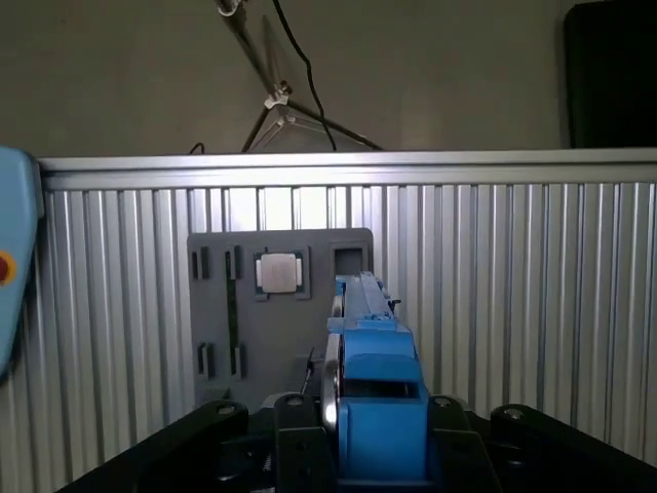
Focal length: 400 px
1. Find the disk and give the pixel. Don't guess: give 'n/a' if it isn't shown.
n/a
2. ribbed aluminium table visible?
Yes
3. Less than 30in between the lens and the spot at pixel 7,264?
Yes
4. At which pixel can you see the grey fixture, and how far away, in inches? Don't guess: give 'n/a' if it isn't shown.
215,309, 17.8in
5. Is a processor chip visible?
Yes
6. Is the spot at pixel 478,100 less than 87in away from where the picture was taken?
Yes
